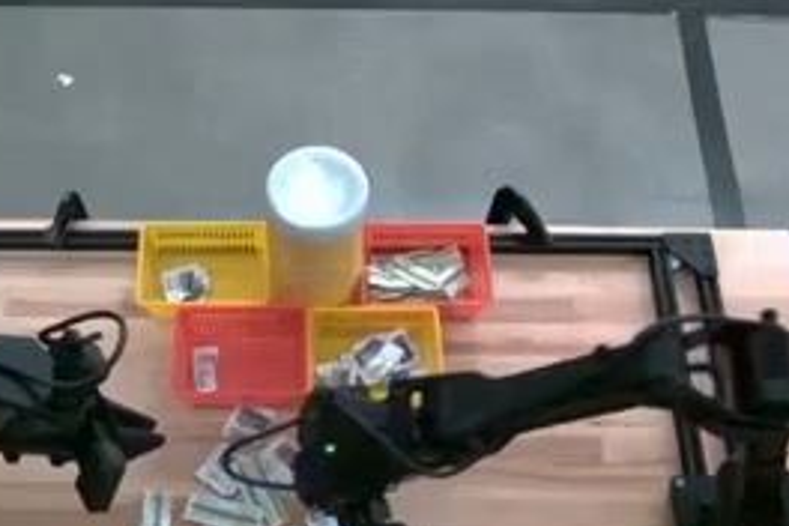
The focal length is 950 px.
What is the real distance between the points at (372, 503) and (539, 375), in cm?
25.6
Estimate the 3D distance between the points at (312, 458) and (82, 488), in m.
0.234
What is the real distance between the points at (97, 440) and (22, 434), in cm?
6.3
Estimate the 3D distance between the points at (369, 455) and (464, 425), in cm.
10.3
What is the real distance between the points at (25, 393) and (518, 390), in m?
0.390
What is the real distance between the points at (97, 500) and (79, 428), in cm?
7.2
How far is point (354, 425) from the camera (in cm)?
84.0
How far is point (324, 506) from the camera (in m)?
0.896
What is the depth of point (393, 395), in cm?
85.5
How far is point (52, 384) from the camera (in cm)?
79.5
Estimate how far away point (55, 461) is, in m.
0.831
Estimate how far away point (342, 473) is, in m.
0.917
